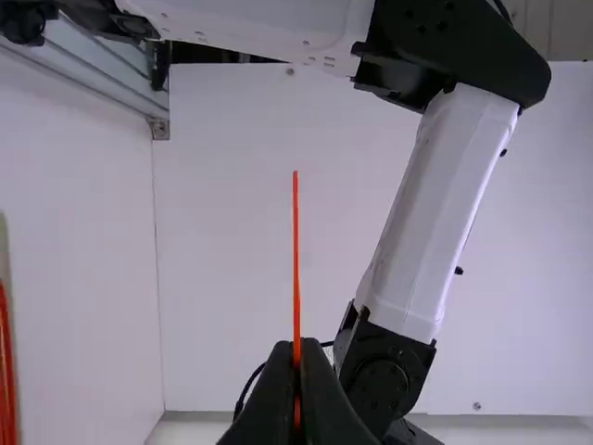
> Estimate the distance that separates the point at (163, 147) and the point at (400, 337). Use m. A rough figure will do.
roughly 0.68 m
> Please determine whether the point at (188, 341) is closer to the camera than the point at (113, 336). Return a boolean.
False
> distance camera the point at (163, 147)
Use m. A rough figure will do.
0.77 m from the camera.
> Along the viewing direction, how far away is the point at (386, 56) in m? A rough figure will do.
0.25 m or so.
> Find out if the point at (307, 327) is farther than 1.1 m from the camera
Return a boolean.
False
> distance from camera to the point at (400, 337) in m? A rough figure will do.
Somewhere near 0.25 m.
